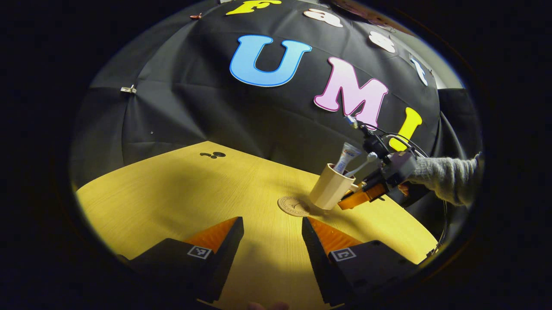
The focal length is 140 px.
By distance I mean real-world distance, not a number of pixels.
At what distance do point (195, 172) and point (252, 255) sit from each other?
305mm

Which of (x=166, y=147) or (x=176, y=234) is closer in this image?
(x=176, y=234)

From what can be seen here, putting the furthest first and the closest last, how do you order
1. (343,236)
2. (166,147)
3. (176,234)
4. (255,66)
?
(166,147) → (255,66) → (176,234) → (343,236)

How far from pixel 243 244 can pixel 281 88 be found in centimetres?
58.8

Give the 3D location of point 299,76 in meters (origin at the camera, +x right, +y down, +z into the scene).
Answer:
(0.097, -0.385, 0.469)

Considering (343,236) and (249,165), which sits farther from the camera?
(249,165)

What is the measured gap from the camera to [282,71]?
0.458 m

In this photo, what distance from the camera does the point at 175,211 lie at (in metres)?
0.193

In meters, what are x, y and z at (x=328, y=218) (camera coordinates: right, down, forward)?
(0.144, 0.186, 0.326)

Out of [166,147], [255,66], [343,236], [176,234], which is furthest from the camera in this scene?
[166,147]

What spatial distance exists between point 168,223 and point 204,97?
1.977 feet

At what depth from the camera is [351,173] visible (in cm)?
29.6

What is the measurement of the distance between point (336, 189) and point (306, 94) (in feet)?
1.438

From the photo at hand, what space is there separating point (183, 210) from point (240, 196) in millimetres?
151

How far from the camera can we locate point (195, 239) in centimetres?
8.4

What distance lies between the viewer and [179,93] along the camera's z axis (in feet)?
1.587

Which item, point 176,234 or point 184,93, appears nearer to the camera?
point 176,234

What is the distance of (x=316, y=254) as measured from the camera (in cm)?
8.1

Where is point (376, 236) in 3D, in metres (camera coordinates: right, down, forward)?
(0.293, 0.258, 0.259)

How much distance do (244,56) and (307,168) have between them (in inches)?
26.56

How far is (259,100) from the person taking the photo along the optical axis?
1.752 ft

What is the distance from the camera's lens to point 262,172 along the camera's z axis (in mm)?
526

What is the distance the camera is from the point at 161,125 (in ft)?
1.652
